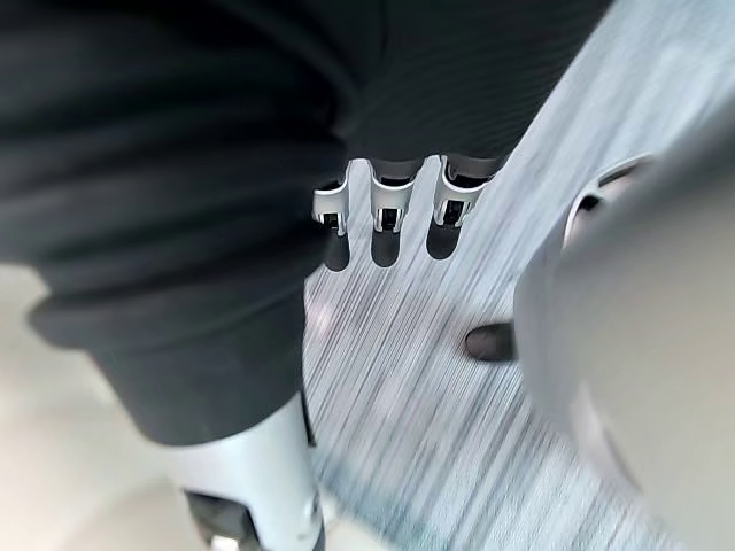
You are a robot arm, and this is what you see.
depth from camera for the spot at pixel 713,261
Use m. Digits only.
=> 0.101
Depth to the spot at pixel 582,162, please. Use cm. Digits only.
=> 50.2
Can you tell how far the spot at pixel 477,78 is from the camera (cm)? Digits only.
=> 6.4
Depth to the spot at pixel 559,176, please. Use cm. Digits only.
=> 51.2
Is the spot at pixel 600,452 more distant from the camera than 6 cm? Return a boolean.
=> True
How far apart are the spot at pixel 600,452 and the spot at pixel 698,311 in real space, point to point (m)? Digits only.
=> 0.076
